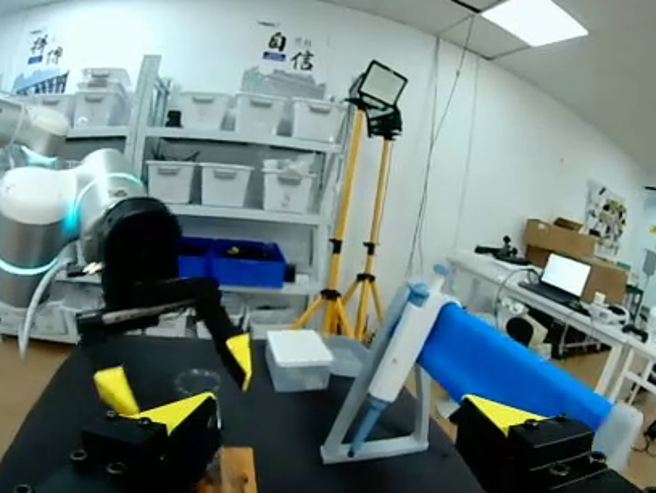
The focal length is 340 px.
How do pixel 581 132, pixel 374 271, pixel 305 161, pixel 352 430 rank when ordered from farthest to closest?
pixel 581 132 → pixel 374 271 → pixel 305 161 → pixel 352 430

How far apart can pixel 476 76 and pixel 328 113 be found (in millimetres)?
1736

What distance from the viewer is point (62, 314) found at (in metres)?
1.57

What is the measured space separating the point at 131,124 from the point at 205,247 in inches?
36.64

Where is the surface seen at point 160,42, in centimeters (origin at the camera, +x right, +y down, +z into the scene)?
(-120.9, -150.4, 192.3)

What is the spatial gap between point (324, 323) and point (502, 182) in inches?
83.50

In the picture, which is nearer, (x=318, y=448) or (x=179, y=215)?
(x=318, y=448)

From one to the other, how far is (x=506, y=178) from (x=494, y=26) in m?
1.43

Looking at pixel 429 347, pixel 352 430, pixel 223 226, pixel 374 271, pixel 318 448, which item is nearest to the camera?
pixel 429 347

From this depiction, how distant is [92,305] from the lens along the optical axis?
5.485 feet

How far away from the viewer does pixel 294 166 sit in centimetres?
172.9

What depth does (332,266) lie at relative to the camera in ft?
6.23

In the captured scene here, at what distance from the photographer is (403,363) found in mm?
303

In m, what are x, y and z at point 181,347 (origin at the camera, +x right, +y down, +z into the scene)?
(-0.320, 0.211, 0.665)

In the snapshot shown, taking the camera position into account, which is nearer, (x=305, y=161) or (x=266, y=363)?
(x=266, y=363)

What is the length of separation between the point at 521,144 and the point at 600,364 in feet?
7.67

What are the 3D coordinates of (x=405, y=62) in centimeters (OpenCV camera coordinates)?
(60.2, -150.8, 241.8)

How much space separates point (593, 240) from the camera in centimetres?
299.0

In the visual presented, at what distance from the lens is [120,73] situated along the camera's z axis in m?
1.55

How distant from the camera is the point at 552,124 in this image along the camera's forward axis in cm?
291.3

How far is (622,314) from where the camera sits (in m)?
1.24

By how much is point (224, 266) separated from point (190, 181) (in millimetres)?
509

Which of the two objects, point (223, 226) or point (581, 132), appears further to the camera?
point (581, 132)
